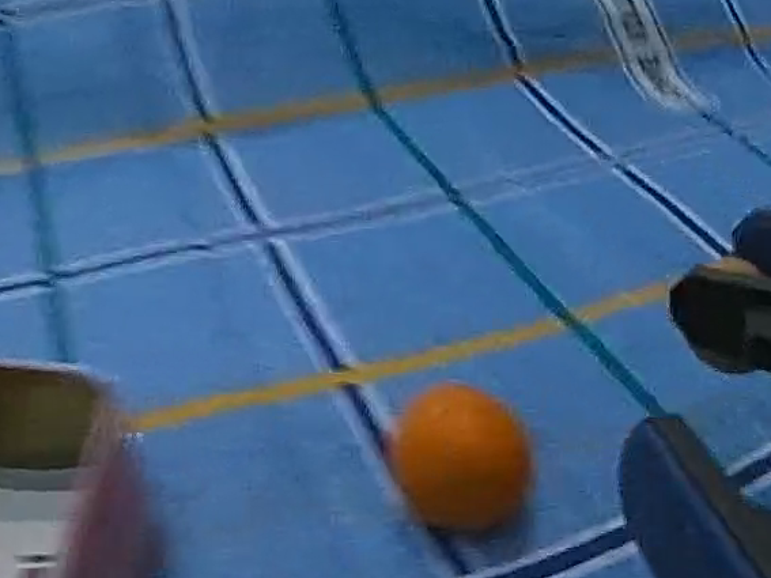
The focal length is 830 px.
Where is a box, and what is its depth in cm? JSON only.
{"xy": [48, 391], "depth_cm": 18.5}
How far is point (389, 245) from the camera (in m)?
0.295
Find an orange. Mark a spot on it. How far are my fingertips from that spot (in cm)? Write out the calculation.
Where the fingertips would meet: at (293, 409), depth: about 13.1 cm
Orange: at (463, 454), depth: about 18.4 cm
Ahead = object depth - fingertip depth = 18.4 - 13.1 = 5.3 cm
Right of the fingertips: about 3.9 cm
Down from the fingertips: about 2.6 cm
Total distance = sqrt(ahead^2 + right^2 + down^2) = sqrt(5.3^2 + 3.9^2 + 2.6^2) = 7.1 cm
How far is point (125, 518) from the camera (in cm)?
17.0
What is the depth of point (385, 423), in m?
0.224
